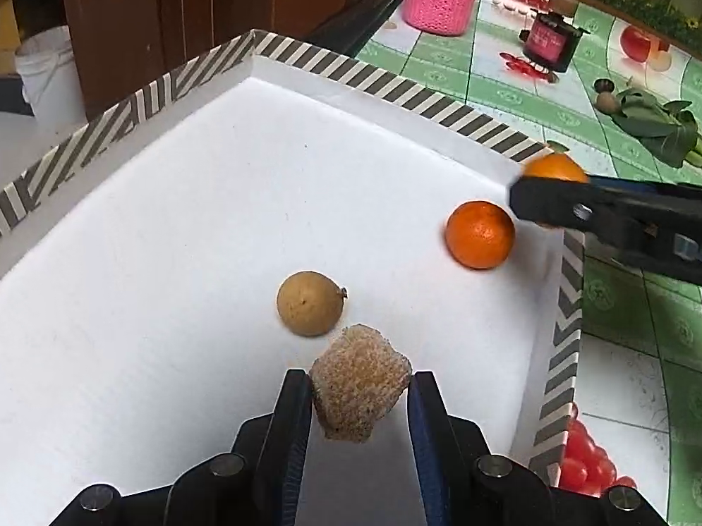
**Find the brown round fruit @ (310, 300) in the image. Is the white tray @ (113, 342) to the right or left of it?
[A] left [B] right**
[A]

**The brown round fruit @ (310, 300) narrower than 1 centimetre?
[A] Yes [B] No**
[B]

